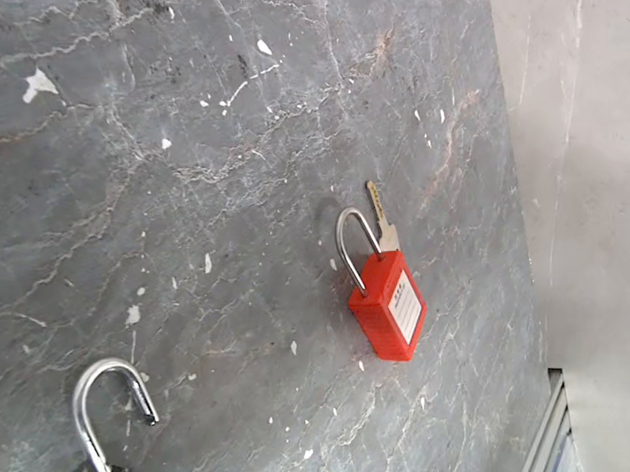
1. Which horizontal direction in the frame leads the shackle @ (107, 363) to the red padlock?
Right
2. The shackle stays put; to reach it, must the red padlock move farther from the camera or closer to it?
Closer
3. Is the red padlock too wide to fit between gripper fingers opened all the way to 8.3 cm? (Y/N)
N
